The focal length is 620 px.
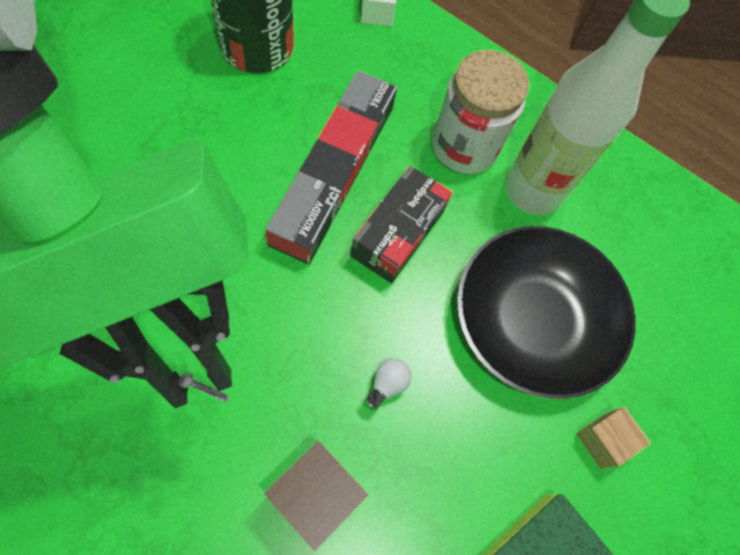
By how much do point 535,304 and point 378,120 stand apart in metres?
0.216

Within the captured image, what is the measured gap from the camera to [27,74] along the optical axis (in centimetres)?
23.3

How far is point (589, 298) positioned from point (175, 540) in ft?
1.275

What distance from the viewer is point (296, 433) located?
0.487 meters

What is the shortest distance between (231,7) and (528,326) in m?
0.374

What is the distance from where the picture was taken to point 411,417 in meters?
0.499

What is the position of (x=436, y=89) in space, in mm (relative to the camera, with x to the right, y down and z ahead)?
(67, -189, 619)

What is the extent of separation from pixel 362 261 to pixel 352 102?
148 mm

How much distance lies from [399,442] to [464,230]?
0.199 metres

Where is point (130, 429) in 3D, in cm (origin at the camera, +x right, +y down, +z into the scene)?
(-18.6, 11.8, 47.6)

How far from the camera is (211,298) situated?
1.040 ft

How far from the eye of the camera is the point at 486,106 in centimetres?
49.3

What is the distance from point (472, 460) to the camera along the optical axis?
491 mm

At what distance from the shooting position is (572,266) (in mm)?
547

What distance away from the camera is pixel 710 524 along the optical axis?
490 mm

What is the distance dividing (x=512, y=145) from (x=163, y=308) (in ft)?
1.332

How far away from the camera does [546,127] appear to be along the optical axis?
0.485 meters

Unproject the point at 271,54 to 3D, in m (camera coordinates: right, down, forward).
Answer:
(-0.093, -0.211, 0.584)
